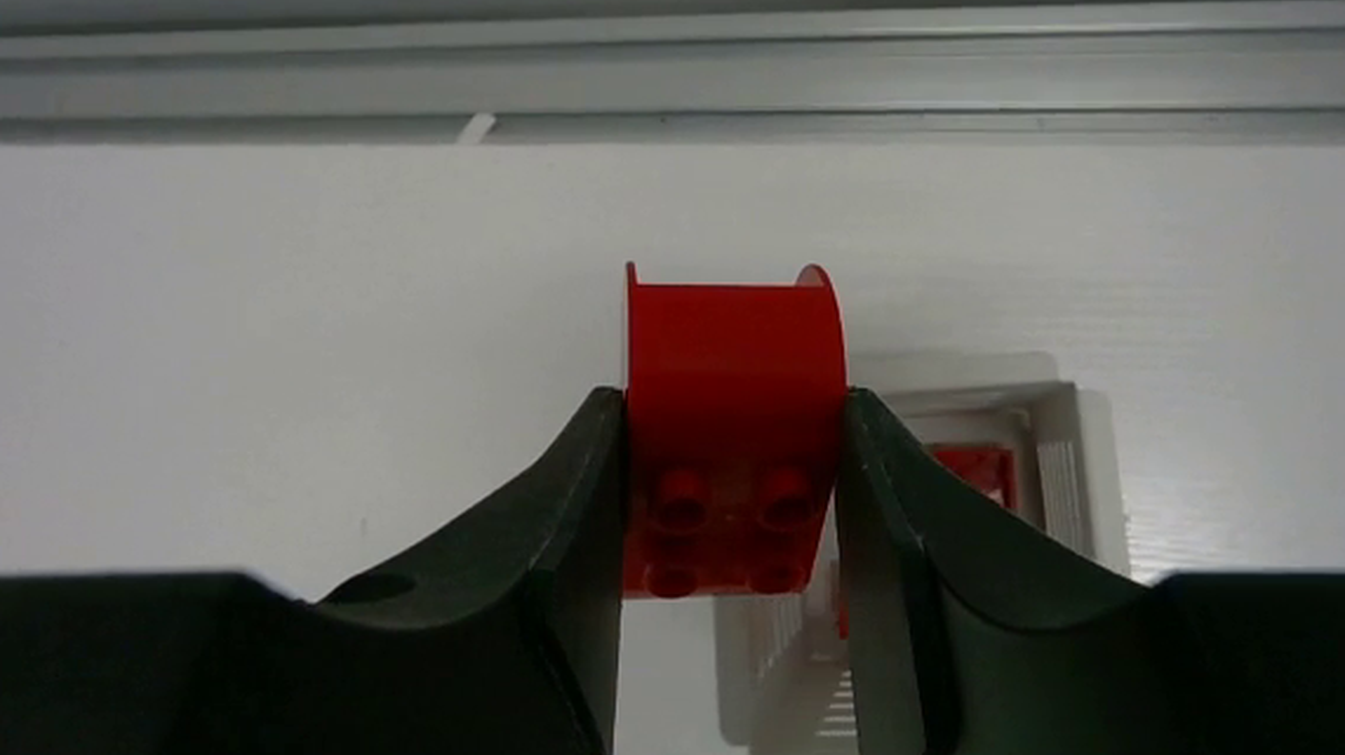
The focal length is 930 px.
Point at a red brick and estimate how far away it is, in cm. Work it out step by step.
Location: (718, 344)
Edge pixels: (733, 594), (737, 286)
Apparent span = sqrt((737 - 733)**2 + (594 - 286)**2) = 308 px
Physical span ~ 4.9 cm
Depth = focal length * physical span / apparent span = 930 * 4.9 / 308 = 14.8 cm
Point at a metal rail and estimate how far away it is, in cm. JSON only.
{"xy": [737, 76], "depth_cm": 33.6}
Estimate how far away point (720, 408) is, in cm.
13.2
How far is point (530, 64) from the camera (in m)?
0.351
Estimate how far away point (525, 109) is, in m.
0.347
